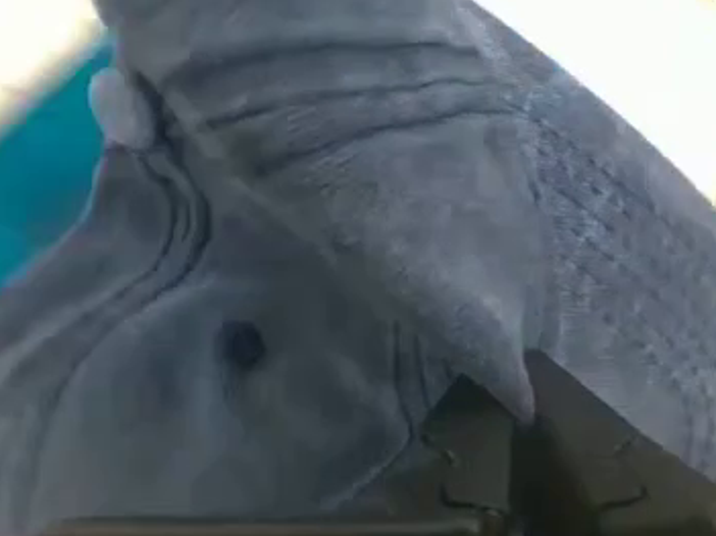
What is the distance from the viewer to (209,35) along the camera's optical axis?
0.403ft

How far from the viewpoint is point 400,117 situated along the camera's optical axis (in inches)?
4.59

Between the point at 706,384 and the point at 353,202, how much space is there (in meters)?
0.08

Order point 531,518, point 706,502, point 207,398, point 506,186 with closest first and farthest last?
point 706,502 → point 531,518 → point 506,186 → point 207,398

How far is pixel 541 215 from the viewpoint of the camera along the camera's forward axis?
11.8 cm

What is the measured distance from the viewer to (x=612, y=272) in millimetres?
119

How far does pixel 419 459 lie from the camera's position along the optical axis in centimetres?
6.8

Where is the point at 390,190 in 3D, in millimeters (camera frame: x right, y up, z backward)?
(6, 13, -112)

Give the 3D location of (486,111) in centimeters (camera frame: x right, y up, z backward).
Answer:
(2.4, 2.9, -11.8)

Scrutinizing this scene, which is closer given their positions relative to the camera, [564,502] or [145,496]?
[564,502]

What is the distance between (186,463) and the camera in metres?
0.14

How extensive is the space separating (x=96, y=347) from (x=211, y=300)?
2.5 centimetres

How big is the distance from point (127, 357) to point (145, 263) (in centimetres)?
1.9

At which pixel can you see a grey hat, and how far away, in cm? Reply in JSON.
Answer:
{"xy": [411, 243], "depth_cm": 10.8}

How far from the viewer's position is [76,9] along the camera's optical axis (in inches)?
12.04

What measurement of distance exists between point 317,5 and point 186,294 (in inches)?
2.44

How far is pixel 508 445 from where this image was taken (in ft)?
0.24

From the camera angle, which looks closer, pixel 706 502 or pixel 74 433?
pixel 706 502
